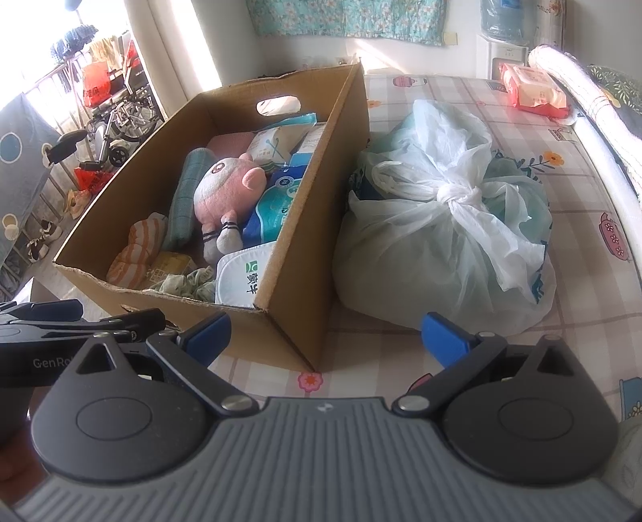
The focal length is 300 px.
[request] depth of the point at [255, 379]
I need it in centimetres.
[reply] 25.5 centimetres
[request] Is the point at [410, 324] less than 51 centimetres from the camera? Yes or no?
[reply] yes
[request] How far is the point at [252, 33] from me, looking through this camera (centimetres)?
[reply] 159.0 centimetres
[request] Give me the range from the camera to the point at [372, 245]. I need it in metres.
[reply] 0.233 metres
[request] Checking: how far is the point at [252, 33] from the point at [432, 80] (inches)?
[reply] 63.2 inches
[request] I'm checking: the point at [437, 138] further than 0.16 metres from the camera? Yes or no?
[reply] yes
